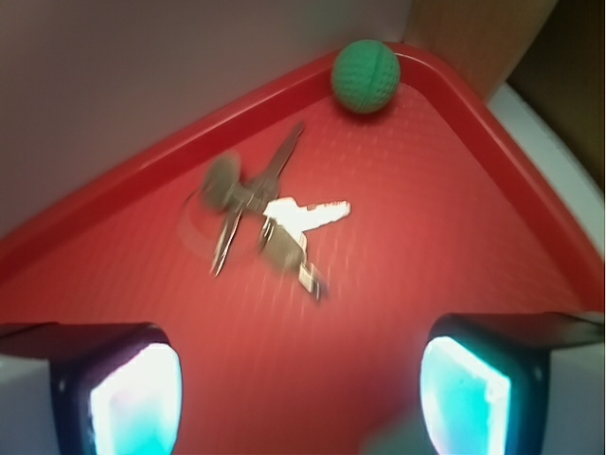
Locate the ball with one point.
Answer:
(365, 76)

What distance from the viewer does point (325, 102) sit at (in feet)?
0.78

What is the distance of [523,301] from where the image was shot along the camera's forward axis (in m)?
0.19
